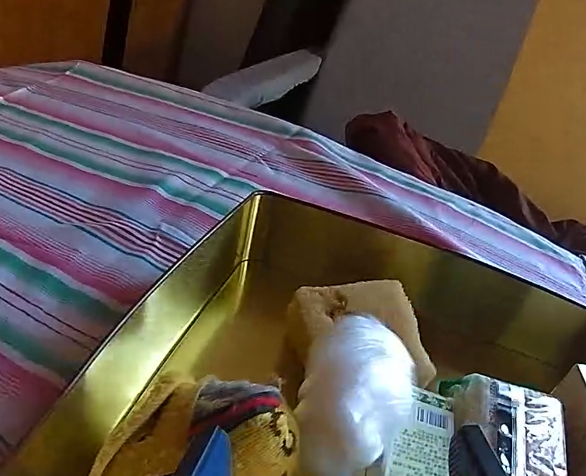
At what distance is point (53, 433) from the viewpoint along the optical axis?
0.446 feet

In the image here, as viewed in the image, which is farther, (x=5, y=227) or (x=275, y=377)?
(x=5, y=227)

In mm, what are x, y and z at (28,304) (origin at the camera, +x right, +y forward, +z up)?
(-151, 241, -33)

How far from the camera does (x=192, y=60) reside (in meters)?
1.362

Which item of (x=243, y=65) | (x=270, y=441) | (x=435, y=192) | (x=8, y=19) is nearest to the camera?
(x=270, y=441)

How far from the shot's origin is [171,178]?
383mm

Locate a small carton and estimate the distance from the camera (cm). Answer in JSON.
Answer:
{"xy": [420, 471], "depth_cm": 16.1}

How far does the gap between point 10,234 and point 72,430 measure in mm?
194

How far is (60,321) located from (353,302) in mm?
160

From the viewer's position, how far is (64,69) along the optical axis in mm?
580

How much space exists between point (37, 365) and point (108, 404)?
0.064 meters

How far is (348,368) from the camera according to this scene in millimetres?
177

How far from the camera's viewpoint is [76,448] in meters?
0.153

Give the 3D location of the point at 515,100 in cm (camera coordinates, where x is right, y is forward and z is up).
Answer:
(45.0, 88.6, 29.9)

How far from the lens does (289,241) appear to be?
302mm

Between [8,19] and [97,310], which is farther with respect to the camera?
[8,19]

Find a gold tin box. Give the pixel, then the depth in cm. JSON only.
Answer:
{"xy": [187, 308], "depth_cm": 23.9}

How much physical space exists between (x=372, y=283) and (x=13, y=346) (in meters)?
0.197

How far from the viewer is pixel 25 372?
0.204m
